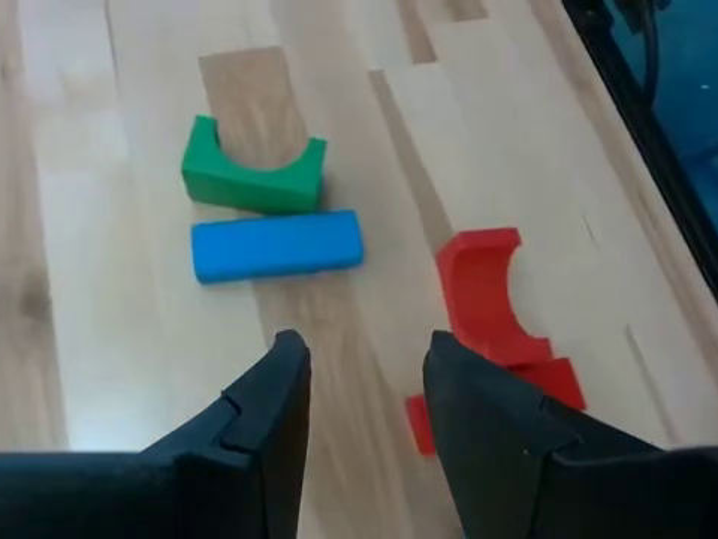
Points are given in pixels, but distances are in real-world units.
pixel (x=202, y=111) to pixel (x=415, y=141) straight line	114 mm
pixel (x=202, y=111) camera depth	246 mm
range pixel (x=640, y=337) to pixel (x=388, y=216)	142 mm
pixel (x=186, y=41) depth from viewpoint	258 mm
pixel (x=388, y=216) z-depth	248 mm
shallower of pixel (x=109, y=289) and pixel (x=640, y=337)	pixel (x=109, y=289)
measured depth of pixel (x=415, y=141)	265 mm
